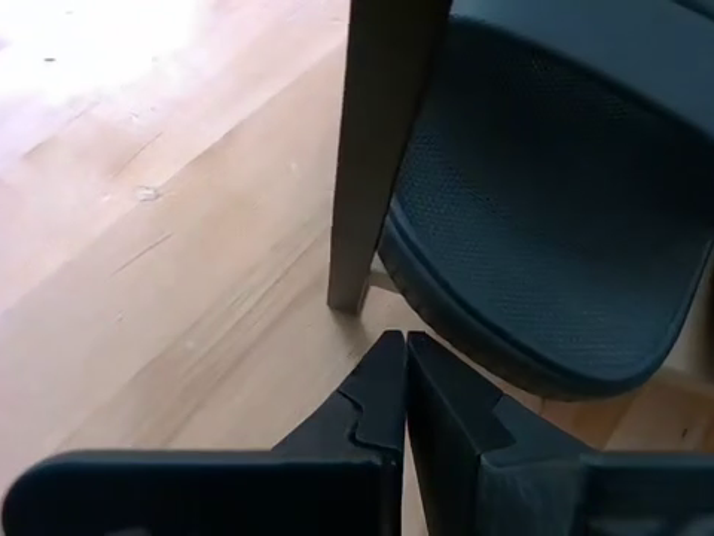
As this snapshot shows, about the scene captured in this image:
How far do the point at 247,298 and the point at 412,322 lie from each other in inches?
2.33

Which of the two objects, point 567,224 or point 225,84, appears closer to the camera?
point 567,224

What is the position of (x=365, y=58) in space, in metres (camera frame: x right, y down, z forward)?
(0.001, -0.027, 0.062)

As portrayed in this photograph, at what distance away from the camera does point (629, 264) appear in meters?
0.12

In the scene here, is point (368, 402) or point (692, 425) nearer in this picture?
point (368, 402)

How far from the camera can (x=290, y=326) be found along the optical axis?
0.17 m

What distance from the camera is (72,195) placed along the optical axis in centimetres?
17.8

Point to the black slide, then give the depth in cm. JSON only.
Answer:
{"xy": [561, 224], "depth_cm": 11.8}

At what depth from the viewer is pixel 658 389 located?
0.17m

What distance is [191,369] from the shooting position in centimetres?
16.1

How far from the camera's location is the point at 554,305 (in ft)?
0.36

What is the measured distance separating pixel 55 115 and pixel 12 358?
0.307ft

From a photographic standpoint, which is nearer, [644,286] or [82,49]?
[644,286]

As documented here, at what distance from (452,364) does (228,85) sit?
0.16 m

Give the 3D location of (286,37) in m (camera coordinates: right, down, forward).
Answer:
(-0.031, -0.100, 0.210)

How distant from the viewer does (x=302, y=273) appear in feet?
0.58

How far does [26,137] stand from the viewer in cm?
18.4

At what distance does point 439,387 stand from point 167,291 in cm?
12.3
